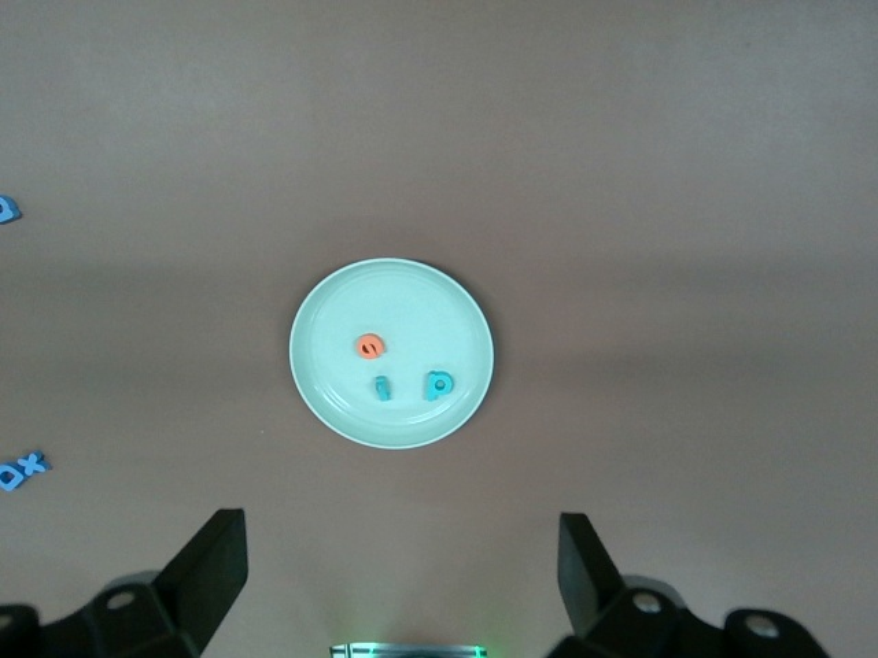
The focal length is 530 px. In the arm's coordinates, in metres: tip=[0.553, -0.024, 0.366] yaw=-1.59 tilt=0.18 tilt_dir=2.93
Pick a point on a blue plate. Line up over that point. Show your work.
Blue plate: pixel (404, 398)
Where the gripper would land: (438, 286)
Error right in the picture ≈ -0.038 m
Error up in the picture ≈ -0.120 m
Picture right, in the arm's axes = (cos(yaw), sin(yaw)) = (cos(-1.59), sin(-1.59)) = (-0.019, -1.000)
Picture up, in the arm's axes = (-sin(yaw), cos(yaw)) = (1.000, -0.019)
Move = error right × picture right + error up × picture up = -0.038 × (-0.019, -1.000) + (-0.120) × (1.000, -0.019) = (-0.119, 0.040) m
Target = tip + move = (0.553, -0.024) + (-0.119, 0.040) = (0.434, 0.016) m
Distance to move = √((-0.119)² + 0.040²) = 0.126 m
Lined up to begin with (within 0.02 m)? 0.126 ≥ 0.02, so no
